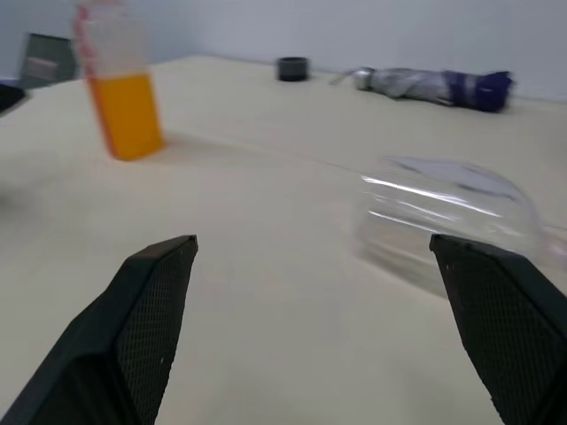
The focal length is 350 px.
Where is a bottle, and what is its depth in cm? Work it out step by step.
Pixel: (109, 35)
Opposite edges: (87, 83), (148, 72)
Size in pixels = sqrt((148 - 87)**2 + (83 - 72)**2) = 62 px
True size ~ 6.0 cm
Depth = focal length * true size / size in pixels = 350 * 6.0 / 62 = 33.9 cm
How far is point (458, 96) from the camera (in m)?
0.494
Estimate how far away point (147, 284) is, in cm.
6.8
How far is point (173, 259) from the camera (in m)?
0.083
